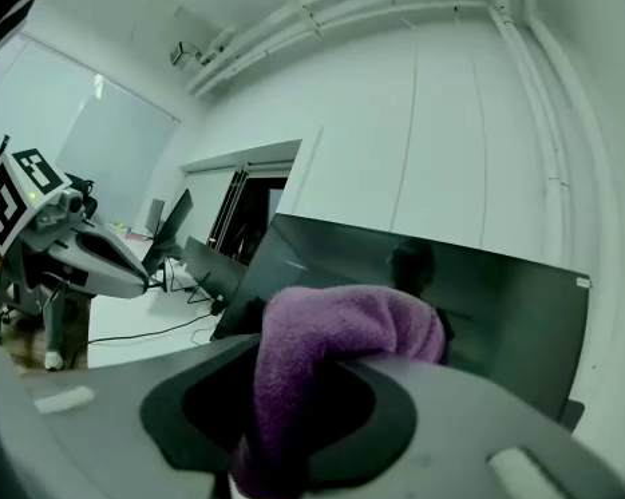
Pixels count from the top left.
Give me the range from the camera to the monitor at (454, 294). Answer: 26.4cm
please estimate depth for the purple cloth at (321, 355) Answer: 7.8cm
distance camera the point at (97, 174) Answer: 148.0cm
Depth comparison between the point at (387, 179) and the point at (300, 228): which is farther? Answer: the point at (387, 179)
